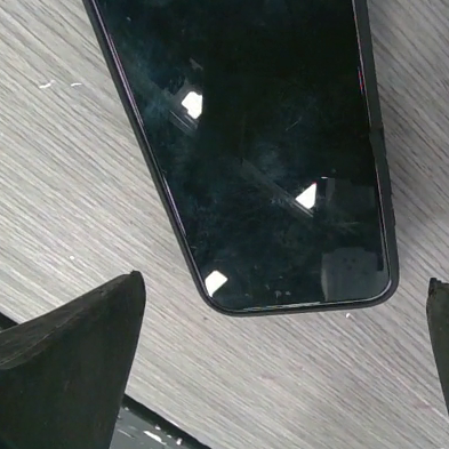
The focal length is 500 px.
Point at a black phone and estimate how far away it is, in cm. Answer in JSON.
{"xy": [245, 128], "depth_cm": 14.8}
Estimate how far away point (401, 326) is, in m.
0.201
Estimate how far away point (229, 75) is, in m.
0.140
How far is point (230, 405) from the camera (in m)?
0.245
